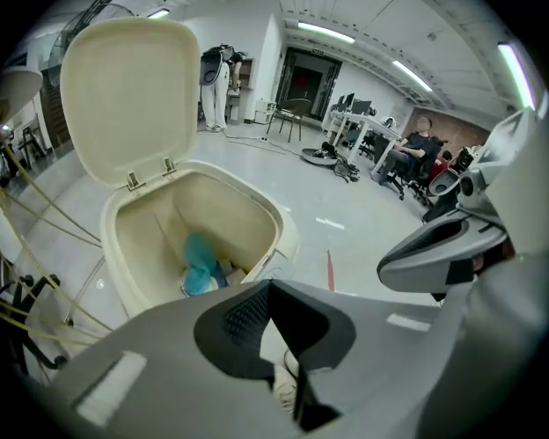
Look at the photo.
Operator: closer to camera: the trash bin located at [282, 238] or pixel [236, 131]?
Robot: trash bin located at [282, 238]
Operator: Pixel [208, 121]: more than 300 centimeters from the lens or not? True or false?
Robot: False
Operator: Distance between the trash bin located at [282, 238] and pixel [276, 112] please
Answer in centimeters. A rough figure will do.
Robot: 227
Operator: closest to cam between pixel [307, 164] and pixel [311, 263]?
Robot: pixel [311, 263]
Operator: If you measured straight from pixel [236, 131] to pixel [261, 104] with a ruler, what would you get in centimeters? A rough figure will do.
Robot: 123
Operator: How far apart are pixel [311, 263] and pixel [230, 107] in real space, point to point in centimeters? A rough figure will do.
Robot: 278
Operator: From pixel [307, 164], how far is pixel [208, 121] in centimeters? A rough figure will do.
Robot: 154
